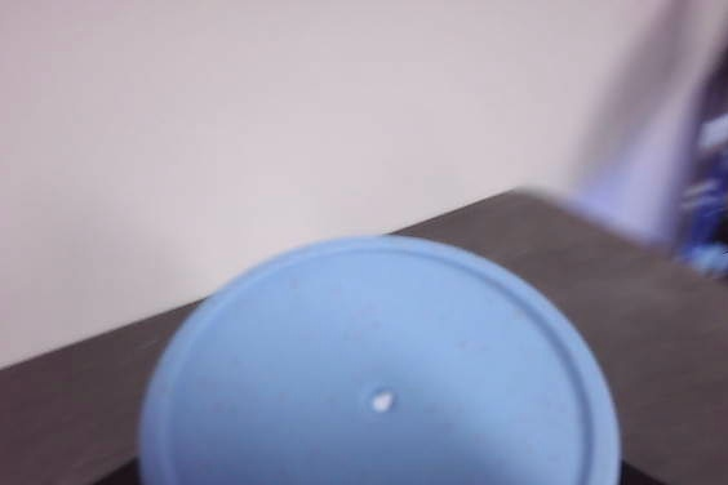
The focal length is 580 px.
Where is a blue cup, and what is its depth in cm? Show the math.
Location: (380, 425)
Edge pixels: (141, 427), (616, 427)
Span in pixels = 616 - 141 = 475 px
Actual span: about 7.4 cm
Distance from the camera = focal length * actual span / span in pixels = 580 * 7.4 / 475 = 9.0 cm
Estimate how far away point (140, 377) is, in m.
0.704
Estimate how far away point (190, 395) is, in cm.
9.5
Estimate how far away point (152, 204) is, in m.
0.719
